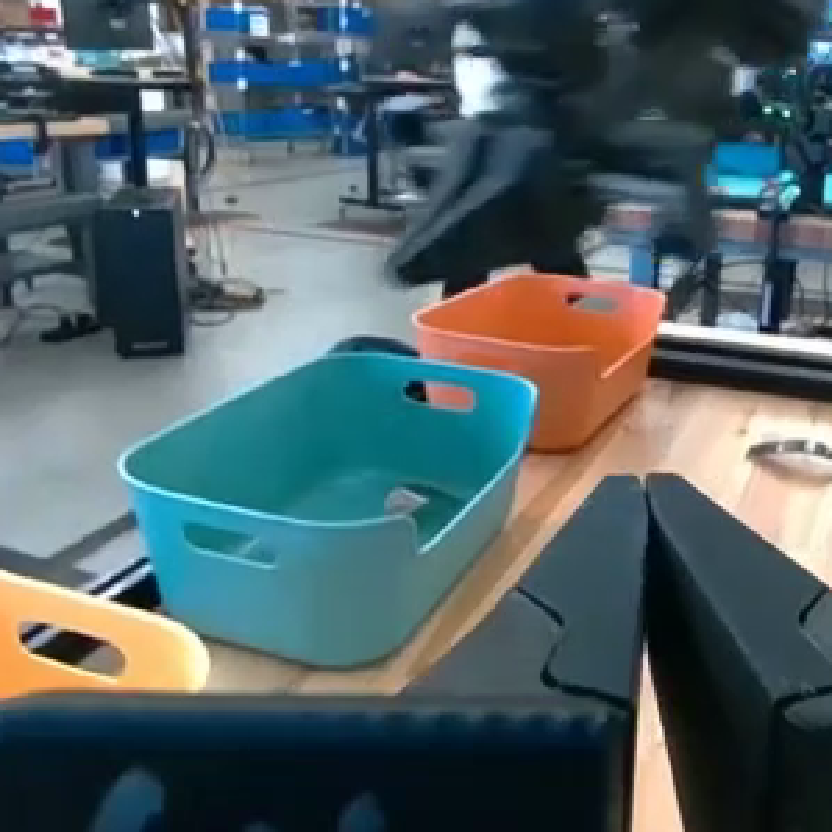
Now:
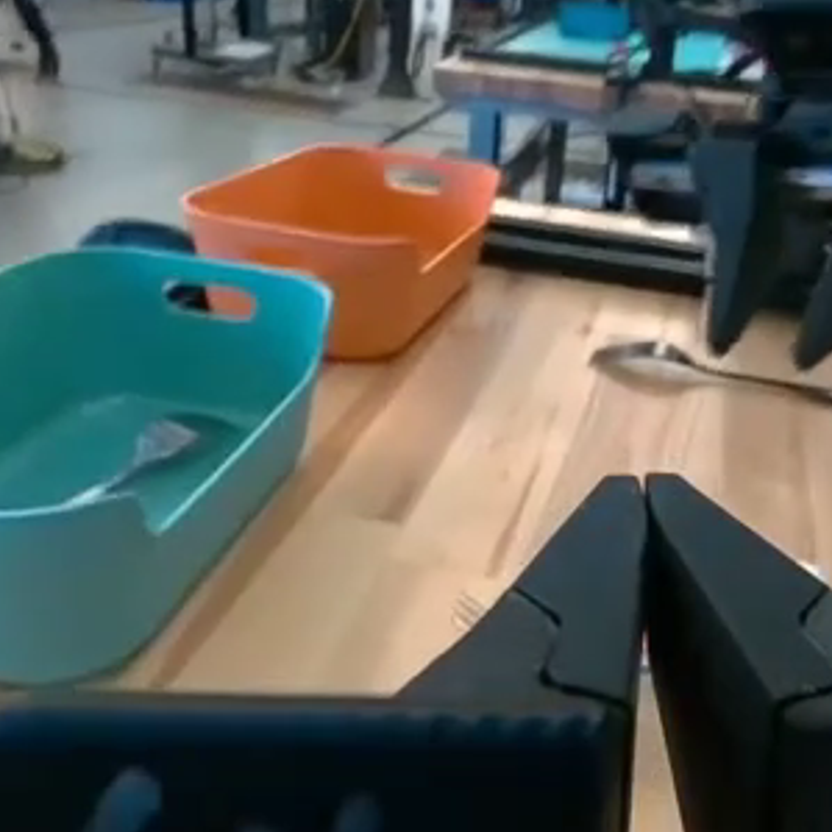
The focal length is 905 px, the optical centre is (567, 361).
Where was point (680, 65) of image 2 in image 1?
[829, 198]
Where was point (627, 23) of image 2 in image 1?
[778, 162]
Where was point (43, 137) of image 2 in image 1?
[247, 277]
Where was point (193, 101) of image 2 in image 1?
[376, 243]
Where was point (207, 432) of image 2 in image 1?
[434, 500]
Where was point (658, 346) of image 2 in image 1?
[808, 443]
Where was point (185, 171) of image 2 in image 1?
[368, 304]
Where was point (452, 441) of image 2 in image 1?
hidden
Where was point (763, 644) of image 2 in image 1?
on the gripper
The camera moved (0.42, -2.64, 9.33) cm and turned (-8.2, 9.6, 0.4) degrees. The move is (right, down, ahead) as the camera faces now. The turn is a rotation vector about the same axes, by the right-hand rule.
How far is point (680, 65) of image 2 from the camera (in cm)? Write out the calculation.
Same point in image 1: (829, 198)
Lens distortion: small
Without the rotation = (829, 198) rotated by (8.2, -9.6, -0.4) degrees = (675, 66)
Disparity in x = 675 - 680 = -5 px, too small to triangulate
Estimated depth: about 179.2 cm
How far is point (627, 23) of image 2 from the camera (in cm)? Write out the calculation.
Same point in image 1: (778, 162)
Lens distortion: small
Without the rotation = (778, 162) rotated by (8.2, -9.6, -0.4) degrees = (626, 26)
Disparity in y = 26 - 23 = 3 px, too small to triangulate
Estimated depth: about 182.8 cm
